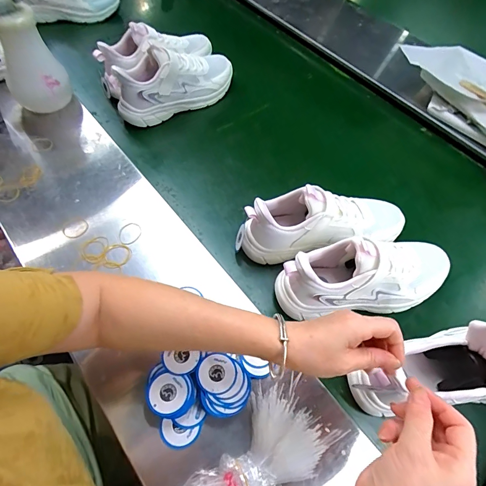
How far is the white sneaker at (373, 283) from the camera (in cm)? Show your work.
Edges: (275, 281), (450, 270)
Actual span across the line of sight ≈ 25.6 cm
Span in pixels = √((450 - 275)² + (281 - 270)²) = 175 px
Focal length ≈ 330 px
Distance = focal length × actual span / span in pixels = 330 × 25.6 / 175 = 48.3 cm
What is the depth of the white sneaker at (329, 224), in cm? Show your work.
Edges: (235, 249), (404, 216)
Actual span across the line of sight ≈ 27.0 cm
Span in pixels = √((404 - 235)² + (249 - 216)²) = 172 px
Distance = focal length × actual span / span in pixels = 330 × 27.0 / 172 = 51.8 cm
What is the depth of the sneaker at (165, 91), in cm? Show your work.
Edges: (117, 107), (232, 65)
Actual span across the line of sight ≈ 24.5 cm
Span in pixels = √((232 - 117)² + (107 - 65)²) = 122 px
Distance = focal length × actual span / span in pixels = 330 × 24.5 / 122 = 66.3 cm
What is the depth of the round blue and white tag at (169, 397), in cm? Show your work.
Edges: (146, 395), (191, 395)
Actual span across the line of sight ≈ 5.4 cm
Span in pixels = 191 - 146 = 45 px
Distance = focal length × actual span / span in pixels = 330 × 5.4 / 45 = 39.6 cm
